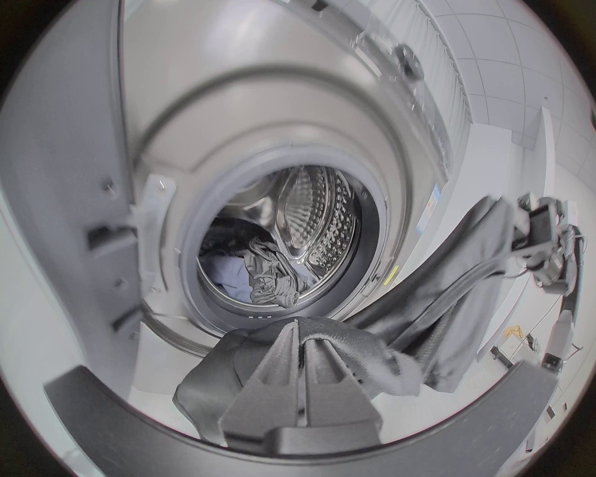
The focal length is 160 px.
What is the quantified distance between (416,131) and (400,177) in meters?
0.08

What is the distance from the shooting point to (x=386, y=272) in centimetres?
33.0

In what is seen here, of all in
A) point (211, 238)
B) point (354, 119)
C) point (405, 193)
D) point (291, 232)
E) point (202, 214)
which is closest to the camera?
point (202, 214)

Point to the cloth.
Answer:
(348,353)

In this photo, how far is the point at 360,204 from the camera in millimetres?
261

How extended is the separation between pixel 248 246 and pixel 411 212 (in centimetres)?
39.2

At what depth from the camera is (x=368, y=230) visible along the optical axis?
279 millimetres

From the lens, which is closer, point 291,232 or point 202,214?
point 202,214

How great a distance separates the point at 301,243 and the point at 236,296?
0.974ft

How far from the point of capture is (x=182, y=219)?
0.397 feet

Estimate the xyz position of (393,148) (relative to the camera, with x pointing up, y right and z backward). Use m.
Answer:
(0.125, 0.133, -0.187)

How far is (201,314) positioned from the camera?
0.17 meters

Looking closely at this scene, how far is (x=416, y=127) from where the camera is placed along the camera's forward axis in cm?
17.5

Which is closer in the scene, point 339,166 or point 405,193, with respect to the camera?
point 339,166

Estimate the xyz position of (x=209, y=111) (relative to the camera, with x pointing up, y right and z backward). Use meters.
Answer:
(0.099, -0.068, -0.095)

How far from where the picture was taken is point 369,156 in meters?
0.18

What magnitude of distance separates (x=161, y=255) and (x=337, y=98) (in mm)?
232

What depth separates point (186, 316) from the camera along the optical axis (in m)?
0.16
